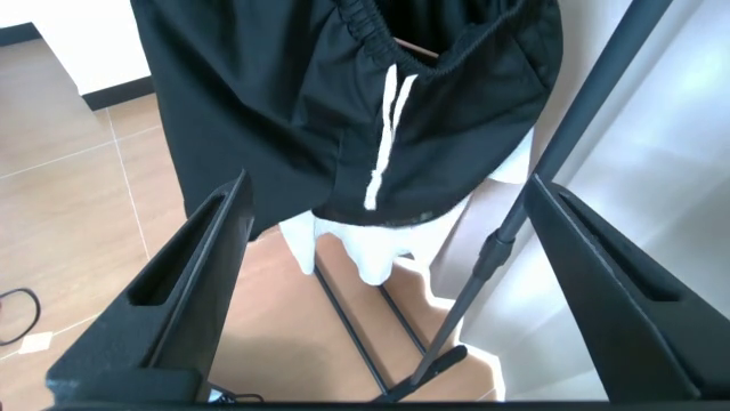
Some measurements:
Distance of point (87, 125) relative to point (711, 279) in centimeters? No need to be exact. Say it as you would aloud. two hundred eight centimetres
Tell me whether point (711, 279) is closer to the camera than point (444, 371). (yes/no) yes
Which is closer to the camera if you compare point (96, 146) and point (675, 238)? point (675, 238)
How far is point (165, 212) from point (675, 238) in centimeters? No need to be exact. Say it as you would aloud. one hundred forty-six centimetres
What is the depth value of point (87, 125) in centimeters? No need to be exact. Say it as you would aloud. one hundred sixty-one centimetres
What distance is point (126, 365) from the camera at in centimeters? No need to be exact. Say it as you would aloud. seven centimetres
